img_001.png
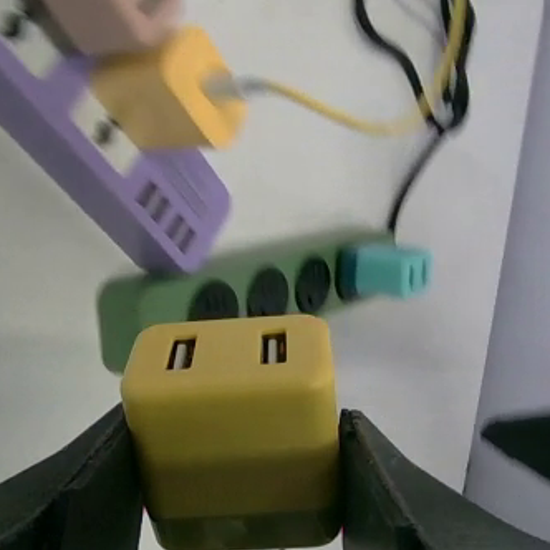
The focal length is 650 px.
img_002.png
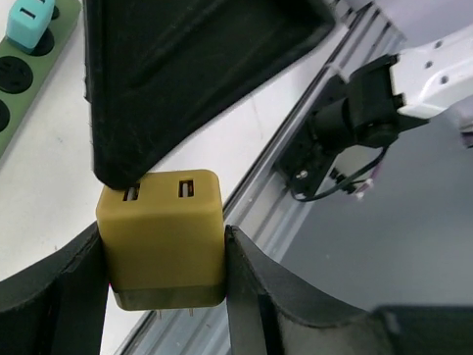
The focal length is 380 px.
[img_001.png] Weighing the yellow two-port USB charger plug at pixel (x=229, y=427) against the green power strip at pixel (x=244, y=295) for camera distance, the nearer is the yellow two-port USB charger plug.
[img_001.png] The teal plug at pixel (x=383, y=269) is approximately 30 millimeters in width.
